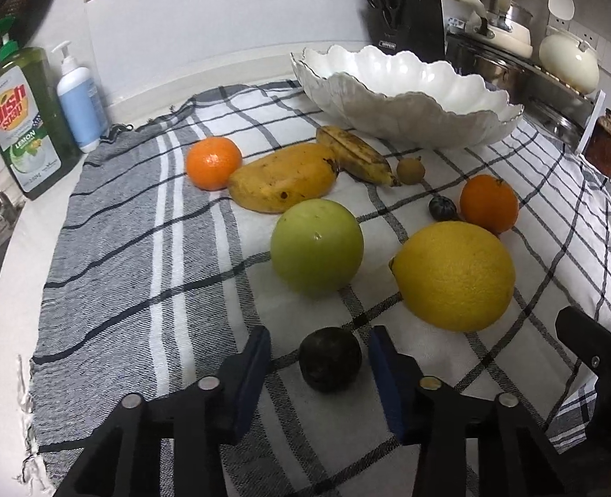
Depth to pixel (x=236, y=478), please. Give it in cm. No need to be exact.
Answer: It's about 9 cm away.
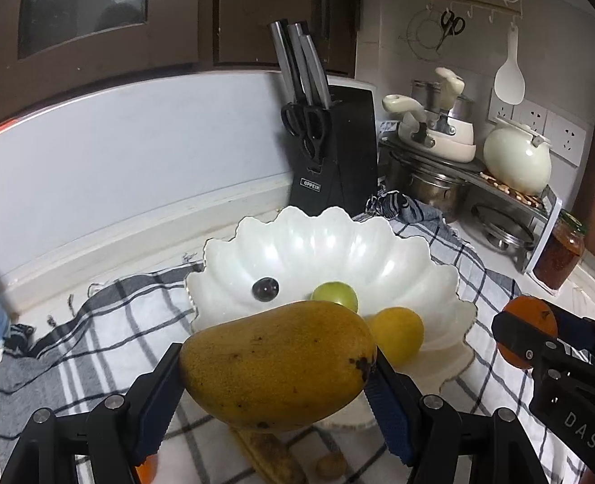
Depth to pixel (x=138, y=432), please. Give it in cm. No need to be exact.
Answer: It's about 5 cm away.
